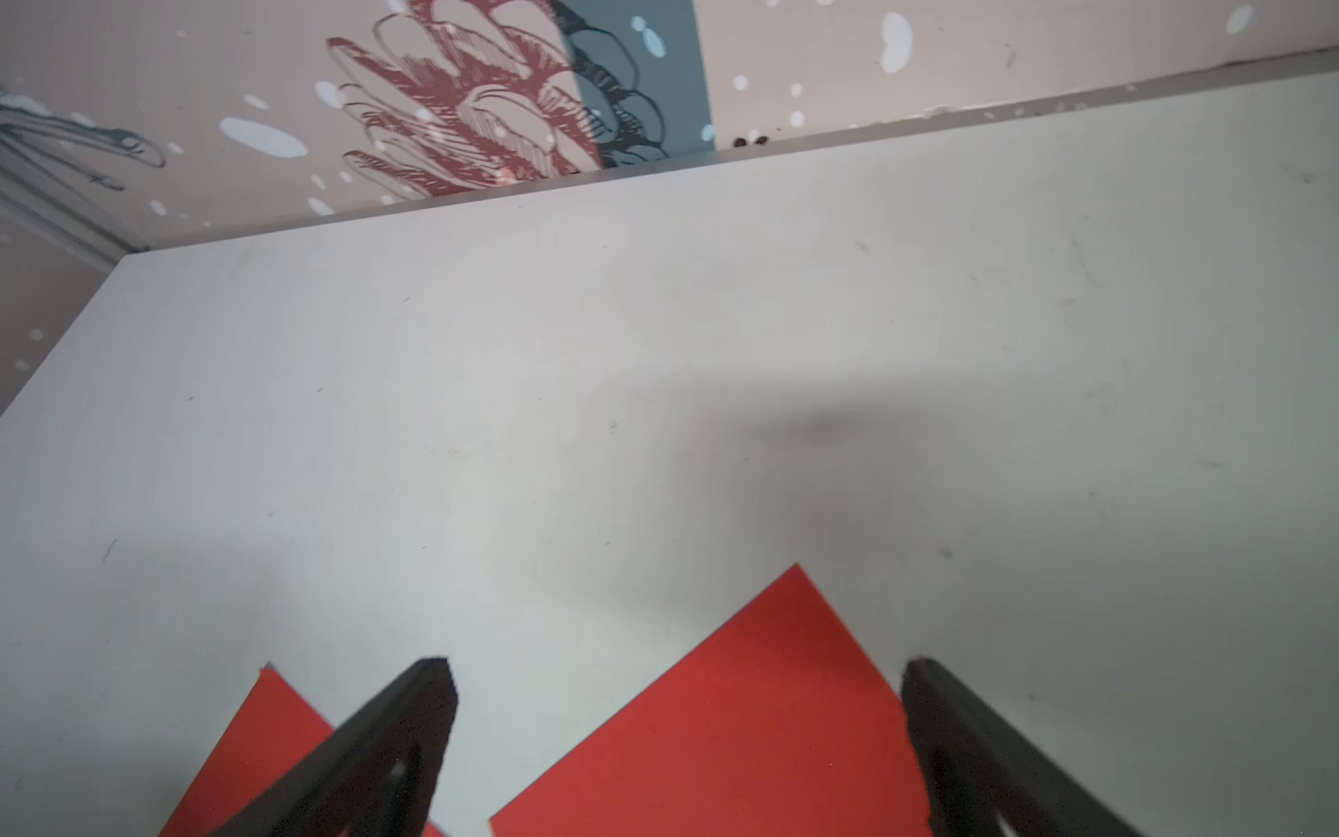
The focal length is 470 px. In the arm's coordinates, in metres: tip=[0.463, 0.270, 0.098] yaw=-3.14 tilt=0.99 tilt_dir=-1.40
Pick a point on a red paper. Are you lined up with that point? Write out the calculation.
Red paper: pixel (760, 742)
Where the gripper would land, going straight down: (733, 686)
Gap right in the image: about 0.008 m
Gap up in the image: about -0.016 m
Image right, in the arm's axes = (cos(yaw), sin(yaw)) = (cos(-3.14), sin(-3.14)) = (-1.000, -0.002)
Image up, in the arm's axes = (-sin(yaw), cos(yaw)) = (0.002, -1.000)
Move = gap right * image right + gap up * image up = 0.008 * (-1.000, -0.002) + (-0.016) * (0.002, -1.000) = (-0.008, 0.016) m
Goal = tip + move = (0.463, 0.270) + (-0.008, 0.016) = (0.455, 0.286) m
Length of the move = sqrt((-0.008)^2 + 0.016^2) = 0.018 m
Lined up (within 0.02 m)? 0.018 < 0.02, so yes
